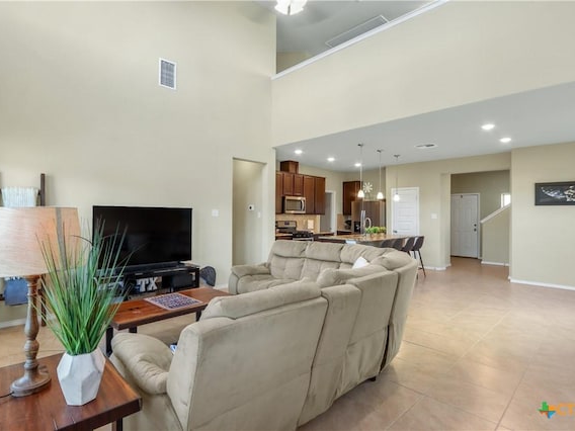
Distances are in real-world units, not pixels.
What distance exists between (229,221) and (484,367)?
162 inches

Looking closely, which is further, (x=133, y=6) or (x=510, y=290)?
(x=510, y=290)

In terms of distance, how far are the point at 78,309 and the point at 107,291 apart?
0.14m

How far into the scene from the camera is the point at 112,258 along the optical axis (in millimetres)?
4248

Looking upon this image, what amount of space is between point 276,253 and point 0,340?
9.92ft

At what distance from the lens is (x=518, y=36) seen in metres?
3.27

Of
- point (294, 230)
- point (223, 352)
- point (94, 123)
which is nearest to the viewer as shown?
point (223, 352)

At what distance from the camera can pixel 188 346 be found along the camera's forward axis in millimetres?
1238

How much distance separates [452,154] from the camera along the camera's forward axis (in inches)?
260

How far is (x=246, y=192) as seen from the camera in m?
6.71

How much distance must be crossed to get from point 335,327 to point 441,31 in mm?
3859

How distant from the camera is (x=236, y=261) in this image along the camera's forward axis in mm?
6951

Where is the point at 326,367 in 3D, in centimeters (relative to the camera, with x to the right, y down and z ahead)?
(23, 88, 185)

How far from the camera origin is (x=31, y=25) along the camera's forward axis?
3.74 m

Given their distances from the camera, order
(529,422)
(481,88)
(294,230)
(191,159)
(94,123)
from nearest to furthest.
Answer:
(529,422)
(481,88)
(94,123)
(191,159)
(294,230)

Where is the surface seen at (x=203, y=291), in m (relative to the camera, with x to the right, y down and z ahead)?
(-0.86, 0.79, 3.37)

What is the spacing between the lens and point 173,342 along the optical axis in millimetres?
3201

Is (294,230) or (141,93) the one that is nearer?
(141,93)

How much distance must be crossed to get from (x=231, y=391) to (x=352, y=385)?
113 cm

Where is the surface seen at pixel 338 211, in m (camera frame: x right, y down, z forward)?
(1.62, -0.11, 10.01)

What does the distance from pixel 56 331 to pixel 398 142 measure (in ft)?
18.1

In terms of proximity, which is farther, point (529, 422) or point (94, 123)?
point (94, 123)

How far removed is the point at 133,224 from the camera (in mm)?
4269
